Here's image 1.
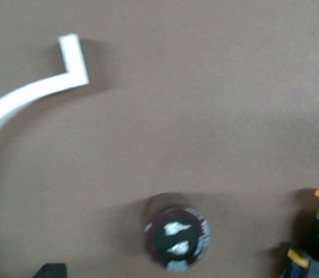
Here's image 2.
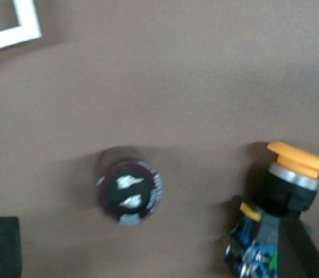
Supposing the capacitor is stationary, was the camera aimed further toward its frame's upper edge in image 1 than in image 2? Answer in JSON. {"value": "yes"}
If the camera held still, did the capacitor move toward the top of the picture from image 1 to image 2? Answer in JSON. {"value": "yes"}
